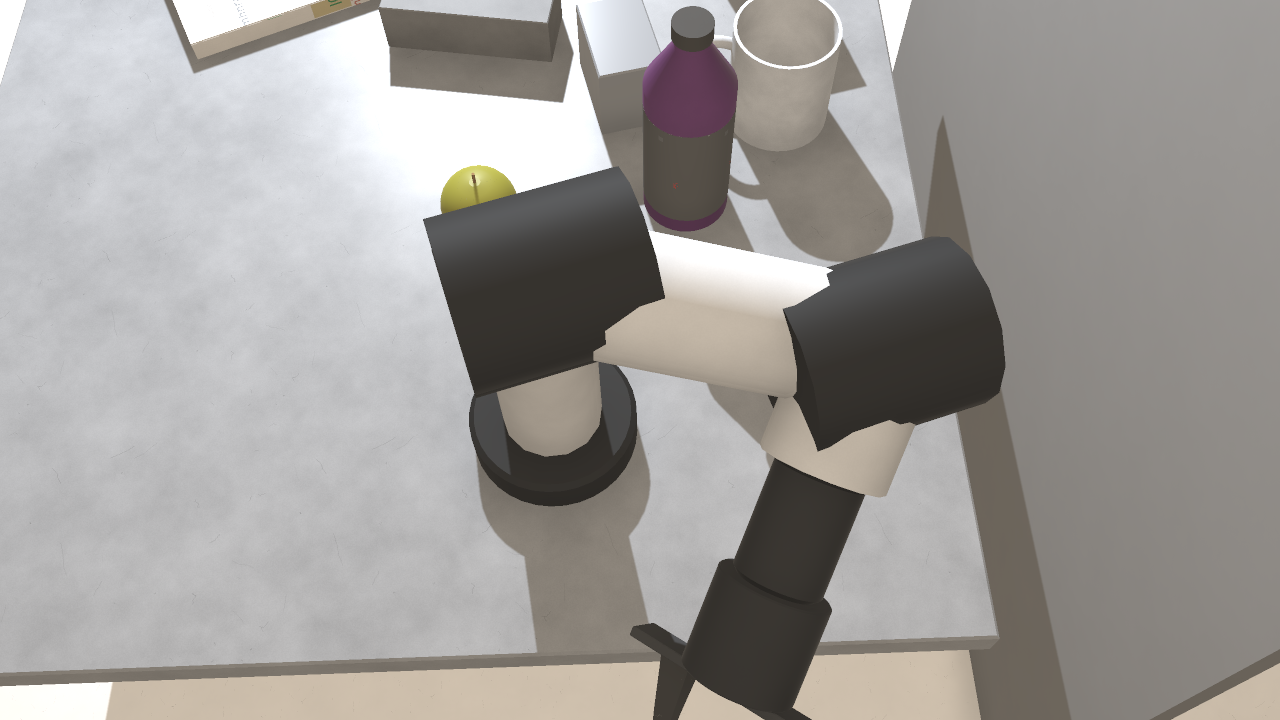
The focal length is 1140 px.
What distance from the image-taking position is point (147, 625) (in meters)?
0.781

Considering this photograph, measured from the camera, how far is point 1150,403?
0.968 meters

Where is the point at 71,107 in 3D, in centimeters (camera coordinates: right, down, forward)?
(-50.0, -22.2, 100.5)

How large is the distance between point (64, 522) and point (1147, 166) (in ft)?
2.929

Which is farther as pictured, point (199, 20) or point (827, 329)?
point (199, 20)

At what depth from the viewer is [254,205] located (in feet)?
3.123

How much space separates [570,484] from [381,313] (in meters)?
0.225

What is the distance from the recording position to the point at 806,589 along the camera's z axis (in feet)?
1.925

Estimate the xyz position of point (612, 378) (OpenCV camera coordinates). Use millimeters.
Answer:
(-20, 13, 831)

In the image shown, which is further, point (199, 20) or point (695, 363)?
point (199, 20)

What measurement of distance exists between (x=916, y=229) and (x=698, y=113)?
0.231m

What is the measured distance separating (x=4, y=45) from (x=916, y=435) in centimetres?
192.4

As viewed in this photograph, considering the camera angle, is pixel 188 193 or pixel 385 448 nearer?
pixel 385 448

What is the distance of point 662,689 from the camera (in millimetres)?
633

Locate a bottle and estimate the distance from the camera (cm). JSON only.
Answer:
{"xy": [688, 125], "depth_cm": 82.1}

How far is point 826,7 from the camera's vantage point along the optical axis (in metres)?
0.922

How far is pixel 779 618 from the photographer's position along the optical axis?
57.9 cm

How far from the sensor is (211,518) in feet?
2.684
